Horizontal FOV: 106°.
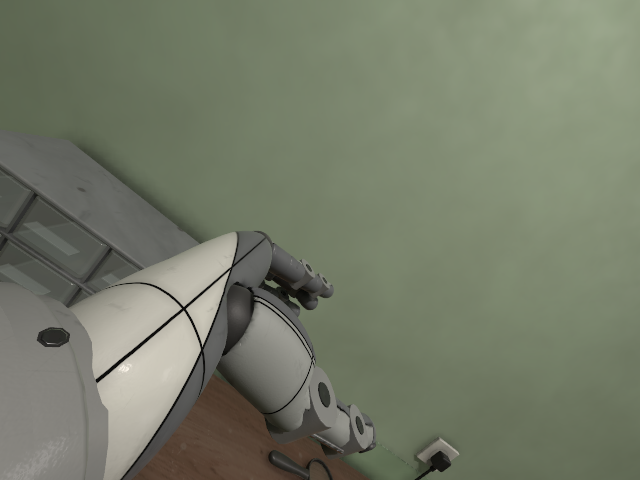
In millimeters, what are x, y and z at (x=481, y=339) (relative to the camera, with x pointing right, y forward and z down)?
(384, 572, 237)

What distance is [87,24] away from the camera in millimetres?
397

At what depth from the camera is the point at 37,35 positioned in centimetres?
39.9

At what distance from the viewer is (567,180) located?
0.485 m

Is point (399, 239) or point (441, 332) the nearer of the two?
point (399, 239)

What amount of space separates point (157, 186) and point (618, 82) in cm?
88.2

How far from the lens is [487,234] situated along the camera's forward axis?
0.508 metres

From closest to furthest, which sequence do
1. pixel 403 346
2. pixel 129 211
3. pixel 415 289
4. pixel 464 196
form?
pixel 129 211, pixel 464 196, pixel 415 289, pixel 403 346

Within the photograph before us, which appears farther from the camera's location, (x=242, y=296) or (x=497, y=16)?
(x=497, y=16)

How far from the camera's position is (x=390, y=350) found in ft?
1.878

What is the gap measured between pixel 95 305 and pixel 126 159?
1.732ft

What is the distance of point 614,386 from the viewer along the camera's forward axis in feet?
2.035

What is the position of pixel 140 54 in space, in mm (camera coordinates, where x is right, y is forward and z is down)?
(-305, 410, -316)

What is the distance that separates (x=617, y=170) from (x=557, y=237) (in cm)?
16.4

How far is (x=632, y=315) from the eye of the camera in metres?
0.569

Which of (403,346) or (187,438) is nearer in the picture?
(187,438)

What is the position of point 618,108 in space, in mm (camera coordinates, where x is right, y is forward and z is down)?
(563, 454, -248)

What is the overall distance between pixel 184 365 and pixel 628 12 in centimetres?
79.2

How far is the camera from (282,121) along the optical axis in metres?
0.442

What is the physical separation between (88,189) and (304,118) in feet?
1.187

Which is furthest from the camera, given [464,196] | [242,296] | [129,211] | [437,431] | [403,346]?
[437,431]

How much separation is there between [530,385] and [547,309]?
0.215 metres

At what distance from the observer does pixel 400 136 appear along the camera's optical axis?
1.492 ft
